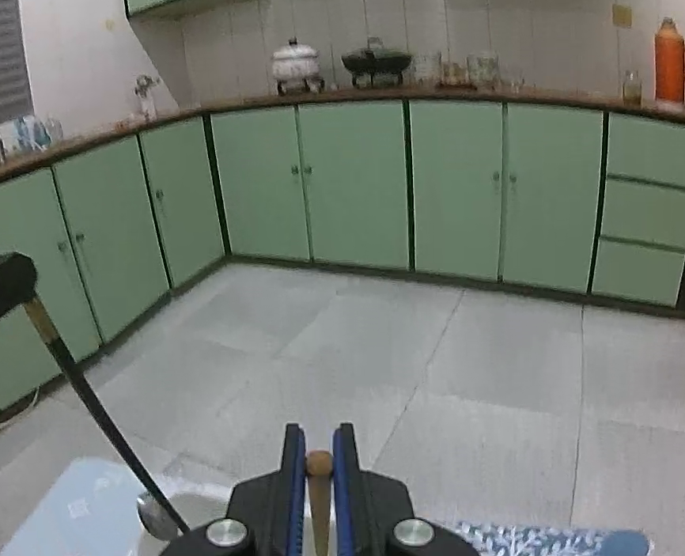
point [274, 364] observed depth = 1.5m
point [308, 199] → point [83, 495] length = 1.7m
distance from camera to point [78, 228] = 1.5m
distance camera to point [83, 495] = 0.4m
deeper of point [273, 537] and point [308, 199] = Point [308, 199]
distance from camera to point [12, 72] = 1.6m
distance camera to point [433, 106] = 1.7m
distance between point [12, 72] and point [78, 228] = 0.9m
